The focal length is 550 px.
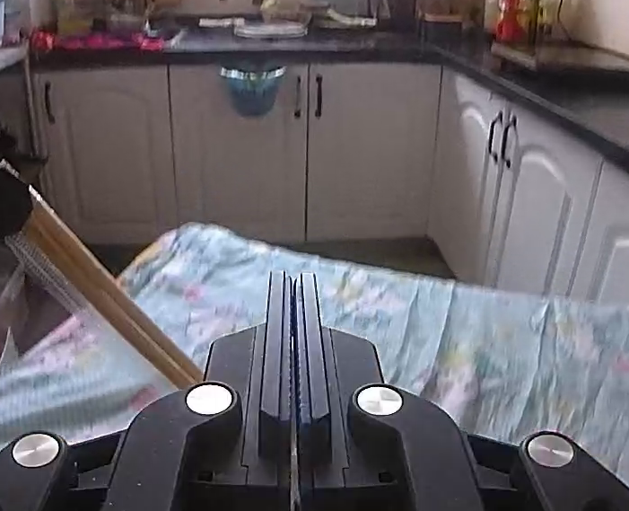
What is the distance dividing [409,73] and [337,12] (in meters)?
0.543

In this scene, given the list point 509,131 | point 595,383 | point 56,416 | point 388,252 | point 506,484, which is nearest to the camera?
point 506,484

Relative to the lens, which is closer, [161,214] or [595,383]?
[595,383]

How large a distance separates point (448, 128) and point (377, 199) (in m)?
0.335

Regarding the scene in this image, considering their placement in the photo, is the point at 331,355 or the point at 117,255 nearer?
the point at 331,355

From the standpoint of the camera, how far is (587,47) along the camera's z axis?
5.028 feet

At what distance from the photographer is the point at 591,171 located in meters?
0.909

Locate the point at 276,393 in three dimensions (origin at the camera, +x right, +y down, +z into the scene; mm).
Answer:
(-6, 23, 89)

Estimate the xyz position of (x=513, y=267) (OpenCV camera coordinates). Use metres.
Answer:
(0.477, 0.040, 1.271)

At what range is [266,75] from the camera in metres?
1.433

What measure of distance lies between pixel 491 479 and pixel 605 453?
50.7 centimetres

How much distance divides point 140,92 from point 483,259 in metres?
1.083

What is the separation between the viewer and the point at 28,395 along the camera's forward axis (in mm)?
528

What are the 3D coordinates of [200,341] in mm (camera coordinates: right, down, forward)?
(-132, 104, 638)

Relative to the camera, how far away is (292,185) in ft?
5.632

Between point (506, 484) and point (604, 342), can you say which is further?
point (604, 342)

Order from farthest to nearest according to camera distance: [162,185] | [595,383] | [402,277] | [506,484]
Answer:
[162,185]
[402,277]
[595,383]
[506,484]

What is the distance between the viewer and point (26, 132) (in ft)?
4.901

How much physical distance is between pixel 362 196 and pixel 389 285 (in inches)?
41.13

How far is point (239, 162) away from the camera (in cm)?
165.3

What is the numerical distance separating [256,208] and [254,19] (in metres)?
0.701

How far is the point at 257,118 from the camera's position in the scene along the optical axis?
1.589 meters

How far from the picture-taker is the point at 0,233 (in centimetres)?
13.4
